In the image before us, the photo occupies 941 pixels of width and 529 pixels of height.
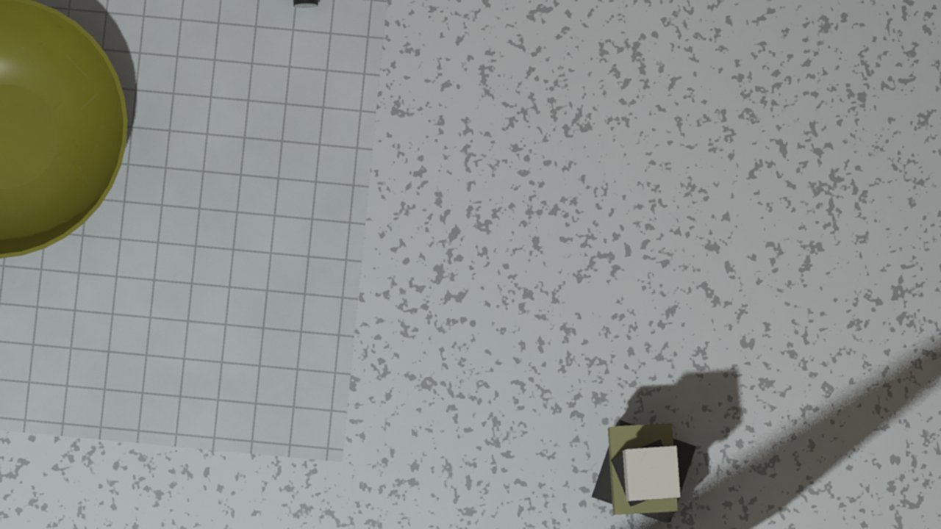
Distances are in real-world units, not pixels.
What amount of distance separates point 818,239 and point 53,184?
55.4 centimetres

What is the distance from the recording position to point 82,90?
7.054 feet

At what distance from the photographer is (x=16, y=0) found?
211.5 cm

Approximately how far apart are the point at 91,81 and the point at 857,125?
554mm

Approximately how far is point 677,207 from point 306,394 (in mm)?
299

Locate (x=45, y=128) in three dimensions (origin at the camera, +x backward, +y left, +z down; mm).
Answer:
(-2159, 307, -99)

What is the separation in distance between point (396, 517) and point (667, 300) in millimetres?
249

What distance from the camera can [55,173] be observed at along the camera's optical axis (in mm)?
2155

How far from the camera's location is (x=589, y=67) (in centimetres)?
216.8

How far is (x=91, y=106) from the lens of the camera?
7.046 ft

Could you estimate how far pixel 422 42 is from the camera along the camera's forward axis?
7.118 feet

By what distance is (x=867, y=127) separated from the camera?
7.103ft

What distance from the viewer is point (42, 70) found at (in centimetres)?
215.8

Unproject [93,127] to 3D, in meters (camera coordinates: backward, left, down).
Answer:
(-2.148, 0.271, -0.099)
